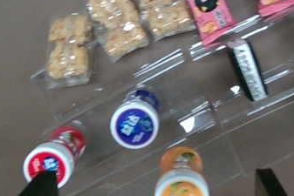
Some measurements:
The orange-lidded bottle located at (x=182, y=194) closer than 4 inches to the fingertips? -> No
